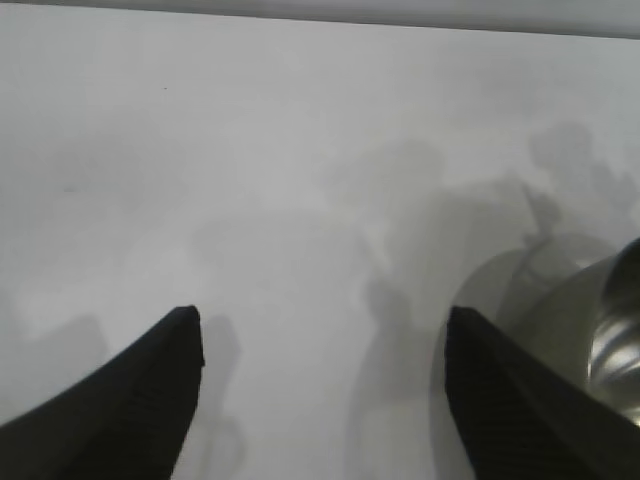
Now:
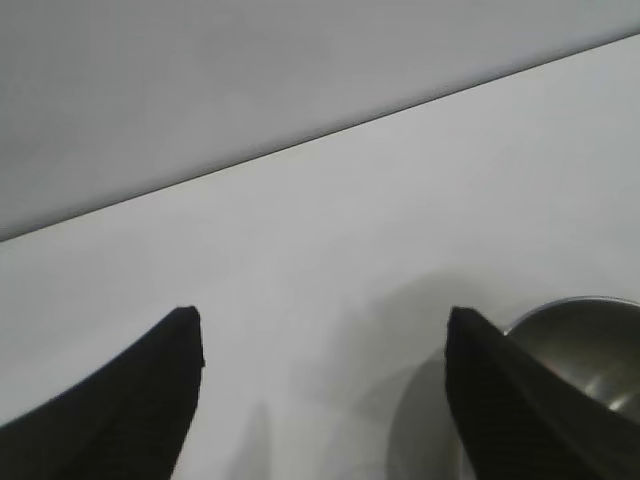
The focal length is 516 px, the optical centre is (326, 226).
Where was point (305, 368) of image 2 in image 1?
[237, 333]
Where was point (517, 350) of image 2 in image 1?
on the gripper
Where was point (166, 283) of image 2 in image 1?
[64, 158]
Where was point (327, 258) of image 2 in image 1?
[299, 194]
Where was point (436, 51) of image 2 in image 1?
out of view
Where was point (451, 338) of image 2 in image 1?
on the gripper
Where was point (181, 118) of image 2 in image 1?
out of view
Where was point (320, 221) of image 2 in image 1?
[301, 143]
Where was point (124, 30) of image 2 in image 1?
out of view
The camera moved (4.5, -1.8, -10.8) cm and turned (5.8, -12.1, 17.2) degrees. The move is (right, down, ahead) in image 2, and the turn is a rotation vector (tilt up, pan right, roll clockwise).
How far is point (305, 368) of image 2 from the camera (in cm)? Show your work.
Match in image 1: (237, 333)
Lens distortion: small
Corrected for the turn = (237, 333) rotated by (-5.8, 12.1, -17.2) degrees = (389, 393)
Parallax in x = 389 − 305 = 84 px
Pixels from centre = 389 − 326 = 63 px
Depth = (focal length × move right − pixels from centre × move ahead) ÷ parallax = (516 × 4.5 − 63 × (-10.8)) ÷ 84 = (2322 − (-680.4)) ÷ 84 = 3002.4 ÷ 84 = 35.7 cm
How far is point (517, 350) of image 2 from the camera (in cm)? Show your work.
Match in image 1: it moves with the camera, so can't triangulate
Estimated depth ≈ 10.0 cm
